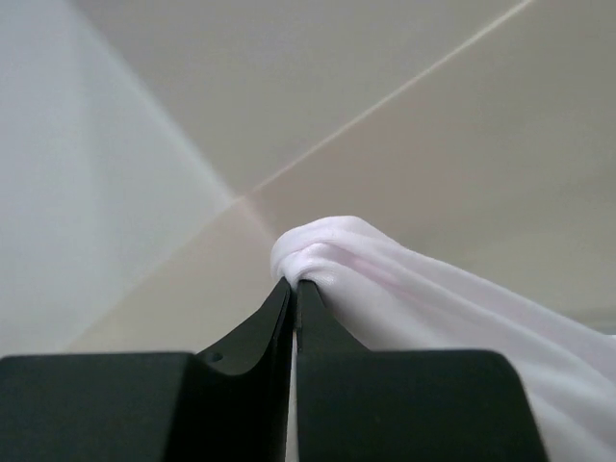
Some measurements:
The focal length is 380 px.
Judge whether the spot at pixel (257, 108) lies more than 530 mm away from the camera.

Yes

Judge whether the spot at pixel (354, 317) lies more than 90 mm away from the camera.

Yes

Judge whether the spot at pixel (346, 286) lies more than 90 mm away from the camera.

Yes

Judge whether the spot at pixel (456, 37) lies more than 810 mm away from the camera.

No

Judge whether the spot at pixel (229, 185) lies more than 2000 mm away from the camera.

No

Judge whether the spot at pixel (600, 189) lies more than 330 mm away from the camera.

Yes

